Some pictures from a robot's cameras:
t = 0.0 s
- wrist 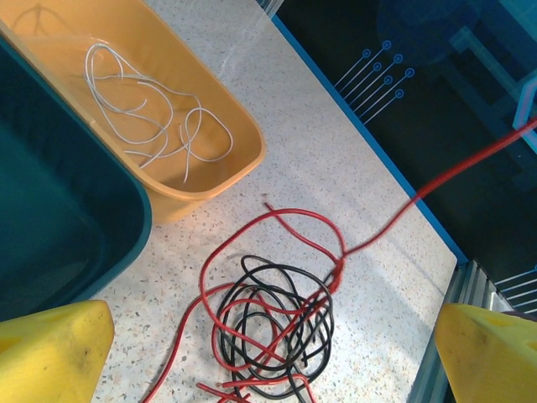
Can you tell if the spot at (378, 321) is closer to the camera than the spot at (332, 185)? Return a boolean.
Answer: true
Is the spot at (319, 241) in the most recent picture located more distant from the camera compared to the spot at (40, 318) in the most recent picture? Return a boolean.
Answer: true
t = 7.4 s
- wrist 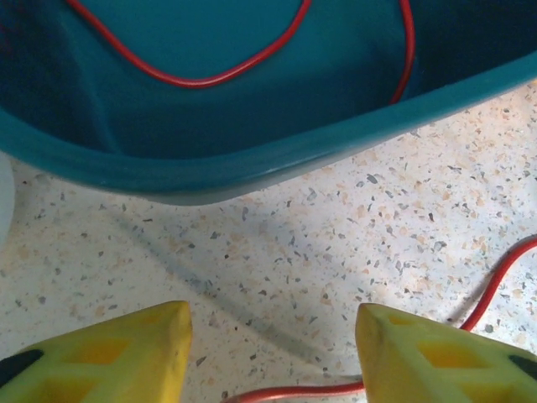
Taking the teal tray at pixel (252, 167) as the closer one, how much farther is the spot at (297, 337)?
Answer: 5.7 cm
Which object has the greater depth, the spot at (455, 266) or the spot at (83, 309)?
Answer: the spot at (455, 266)
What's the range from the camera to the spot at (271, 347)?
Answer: 11.2 cm
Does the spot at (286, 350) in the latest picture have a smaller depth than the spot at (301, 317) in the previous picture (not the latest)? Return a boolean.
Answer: true
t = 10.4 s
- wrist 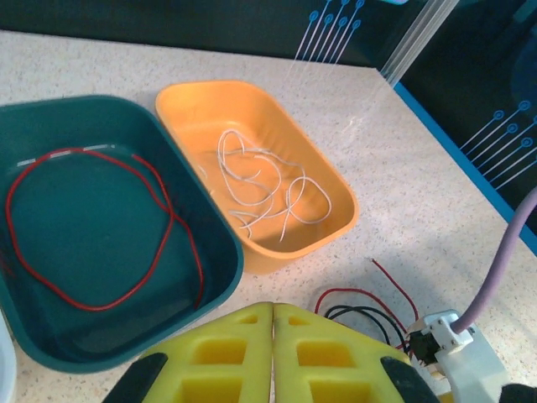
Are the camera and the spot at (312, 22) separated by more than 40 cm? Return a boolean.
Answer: true
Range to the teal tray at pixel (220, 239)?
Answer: 29.5 cm
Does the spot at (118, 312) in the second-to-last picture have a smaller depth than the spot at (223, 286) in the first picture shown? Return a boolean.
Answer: true
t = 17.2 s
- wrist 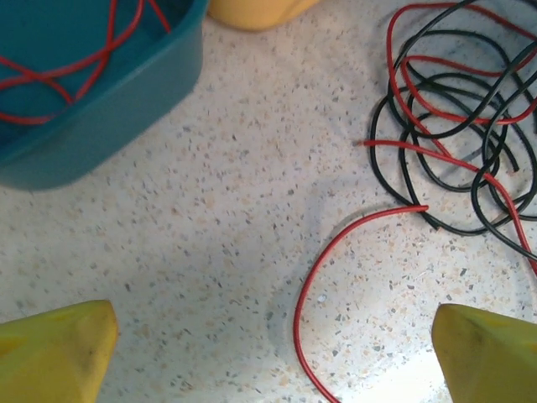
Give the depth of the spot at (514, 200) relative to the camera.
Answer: 20.0 cm
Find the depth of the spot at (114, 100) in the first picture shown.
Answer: 32.4 cm
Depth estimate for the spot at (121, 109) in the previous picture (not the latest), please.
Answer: 33.8 cm
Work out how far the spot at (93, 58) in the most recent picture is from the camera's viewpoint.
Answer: 20.1 cm
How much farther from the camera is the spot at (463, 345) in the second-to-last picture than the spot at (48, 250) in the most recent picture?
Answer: 4.0 cm
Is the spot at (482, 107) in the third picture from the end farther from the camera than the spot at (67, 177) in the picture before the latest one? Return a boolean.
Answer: false
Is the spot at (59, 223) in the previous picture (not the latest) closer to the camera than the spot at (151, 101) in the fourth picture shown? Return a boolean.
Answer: false
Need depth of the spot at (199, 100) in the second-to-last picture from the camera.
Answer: 40.9 cm
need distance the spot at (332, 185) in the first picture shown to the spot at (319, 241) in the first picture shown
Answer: 11.8 cm
